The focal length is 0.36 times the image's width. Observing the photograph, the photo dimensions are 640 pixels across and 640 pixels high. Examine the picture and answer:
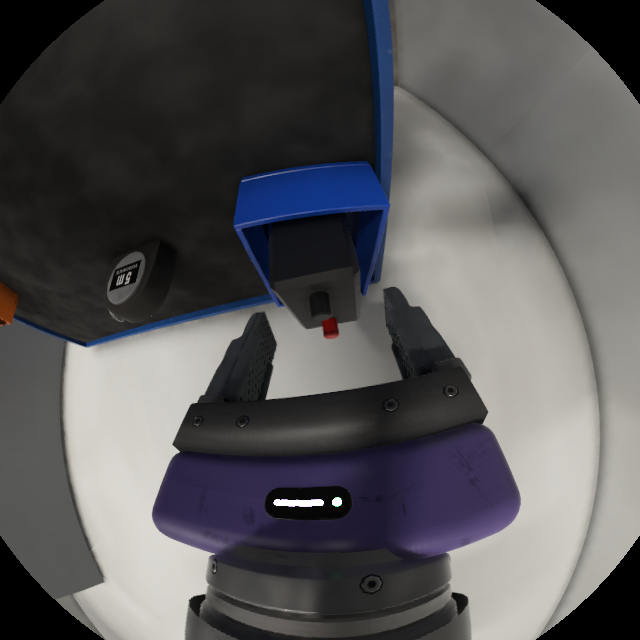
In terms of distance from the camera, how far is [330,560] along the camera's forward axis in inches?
0.98

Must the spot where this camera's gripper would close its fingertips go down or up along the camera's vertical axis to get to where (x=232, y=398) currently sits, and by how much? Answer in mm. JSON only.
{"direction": "down", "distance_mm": 34}

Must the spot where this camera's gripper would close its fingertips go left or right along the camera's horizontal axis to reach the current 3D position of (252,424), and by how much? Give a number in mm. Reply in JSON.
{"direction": "left", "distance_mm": 24}

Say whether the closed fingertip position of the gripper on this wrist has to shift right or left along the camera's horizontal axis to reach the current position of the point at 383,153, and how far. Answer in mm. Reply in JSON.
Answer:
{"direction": "right", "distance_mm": 37}

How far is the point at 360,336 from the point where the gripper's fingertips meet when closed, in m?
0.153

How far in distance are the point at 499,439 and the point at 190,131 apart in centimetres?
43.6

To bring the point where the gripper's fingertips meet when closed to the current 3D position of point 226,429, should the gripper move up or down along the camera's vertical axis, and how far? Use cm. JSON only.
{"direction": "down", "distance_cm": 3.4}

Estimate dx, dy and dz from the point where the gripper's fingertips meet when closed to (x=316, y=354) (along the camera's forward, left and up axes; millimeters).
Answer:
(145, 9, -46)

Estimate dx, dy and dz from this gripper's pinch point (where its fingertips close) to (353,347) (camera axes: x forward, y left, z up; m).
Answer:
(0.140, -0.038, -0.036)

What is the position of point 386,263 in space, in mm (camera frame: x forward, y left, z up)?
(324, -97, 83)

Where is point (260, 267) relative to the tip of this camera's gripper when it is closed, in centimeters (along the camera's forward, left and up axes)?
(0.7, 4.7, 3.7)

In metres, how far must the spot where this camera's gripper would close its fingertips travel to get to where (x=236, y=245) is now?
0.120

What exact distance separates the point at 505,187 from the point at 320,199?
0.519 m

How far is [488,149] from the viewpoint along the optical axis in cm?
35.6

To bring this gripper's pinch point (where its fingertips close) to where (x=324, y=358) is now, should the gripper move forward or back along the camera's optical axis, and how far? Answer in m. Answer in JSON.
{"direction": "forward", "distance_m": 0.142}

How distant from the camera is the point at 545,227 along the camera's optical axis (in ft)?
0.922

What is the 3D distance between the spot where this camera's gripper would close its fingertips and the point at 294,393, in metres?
0.168

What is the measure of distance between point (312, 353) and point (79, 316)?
41.9 centimetres

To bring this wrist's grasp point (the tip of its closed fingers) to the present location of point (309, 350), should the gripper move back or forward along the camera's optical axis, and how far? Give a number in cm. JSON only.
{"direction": "forward", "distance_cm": 14.9}

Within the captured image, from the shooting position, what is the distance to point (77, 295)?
0.659ft
